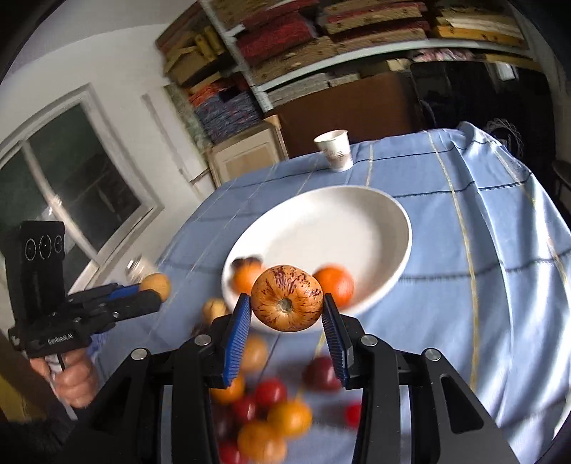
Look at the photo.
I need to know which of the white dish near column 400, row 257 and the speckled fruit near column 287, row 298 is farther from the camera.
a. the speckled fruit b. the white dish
b
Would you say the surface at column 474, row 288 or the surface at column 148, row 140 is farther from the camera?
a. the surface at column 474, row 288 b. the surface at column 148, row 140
b
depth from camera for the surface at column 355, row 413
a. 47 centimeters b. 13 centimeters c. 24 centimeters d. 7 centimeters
b
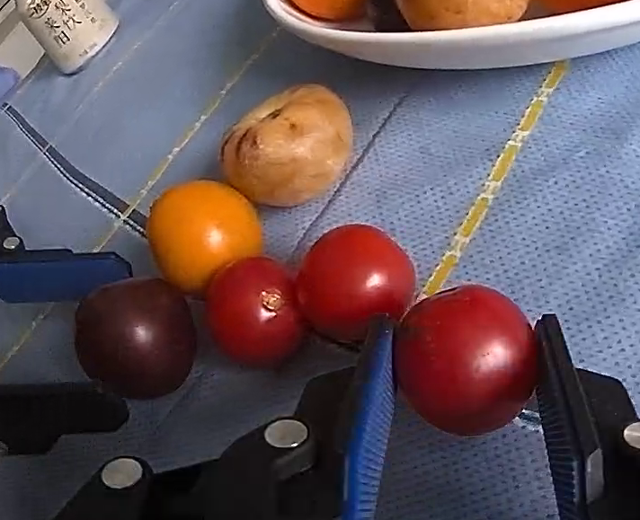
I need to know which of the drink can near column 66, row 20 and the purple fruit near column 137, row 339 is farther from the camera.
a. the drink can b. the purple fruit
a
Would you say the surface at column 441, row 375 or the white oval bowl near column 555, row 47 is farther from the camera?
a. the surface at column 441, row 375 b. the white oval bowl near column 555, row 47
b
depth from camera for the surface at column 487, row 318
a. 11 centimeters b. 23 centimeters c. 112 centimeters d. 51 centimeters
a
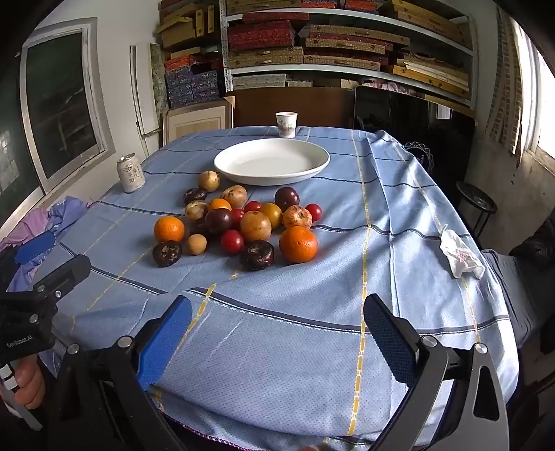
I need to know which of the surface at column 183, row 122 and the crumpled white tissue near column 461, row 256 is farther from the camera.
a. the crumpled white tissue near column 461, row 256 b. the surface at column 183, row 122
b
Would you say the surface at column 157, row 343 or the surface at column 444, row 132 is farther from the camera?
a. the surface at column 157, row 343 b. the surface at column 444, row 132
b
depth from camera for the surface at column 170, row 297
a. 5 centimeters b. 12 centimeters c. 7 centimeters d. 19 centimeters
d
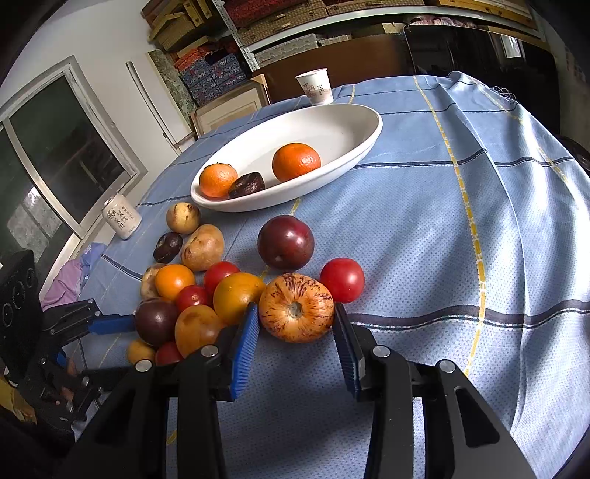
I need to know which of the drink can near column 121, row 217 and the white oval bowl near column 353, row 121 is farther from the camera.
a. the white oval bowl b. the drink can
b
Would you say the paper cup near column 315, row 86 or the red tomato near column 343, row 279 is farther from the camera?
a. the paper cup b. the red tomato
a
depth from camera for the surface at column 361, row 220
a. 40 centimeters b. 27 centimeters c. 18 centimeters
c
